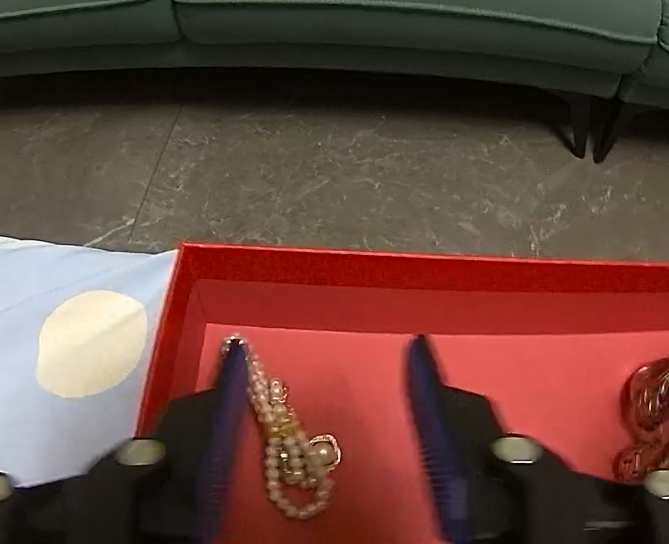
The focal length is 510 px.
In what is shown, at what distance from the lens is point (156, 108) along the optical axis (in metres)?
0.90

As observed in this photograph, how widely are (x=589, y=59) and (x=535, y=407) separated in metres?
0.64

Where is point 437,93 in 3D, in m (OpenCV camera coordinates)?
(0.206, -0.349, 0.957)

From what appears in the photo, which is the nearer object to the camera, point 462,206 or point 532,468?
point 532,468

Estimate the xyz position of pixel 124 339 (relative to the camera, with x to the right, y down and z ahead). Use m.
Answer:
(-0.083, 0.028, 0.191)

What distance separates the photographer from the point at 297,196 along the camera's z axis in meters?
0.78

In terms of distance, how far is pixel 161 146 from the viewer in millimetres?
838

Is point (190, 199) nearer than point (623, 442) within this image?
No

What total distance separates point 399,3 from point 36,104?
792mm

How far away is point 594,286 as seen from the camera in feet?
0.59

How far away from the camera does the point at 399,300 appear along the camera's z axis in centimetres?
18.5

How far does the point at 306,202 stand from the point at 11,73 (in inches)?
21.24

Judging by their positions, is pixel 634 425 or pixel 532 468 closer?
pixel 532 468

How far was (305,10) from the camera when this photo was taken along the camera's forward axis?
23.15 inches

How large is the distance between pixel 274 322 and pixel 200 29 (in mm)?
572

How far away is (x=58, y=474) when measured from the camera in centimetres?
15.7

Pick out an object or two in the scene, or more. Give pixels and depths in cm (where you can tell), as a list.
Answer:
- pearl necklace (289, 441)
- red open box (457, 268): 17.2 cm

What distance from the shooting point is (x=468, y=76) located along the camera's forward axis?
69.0 cm
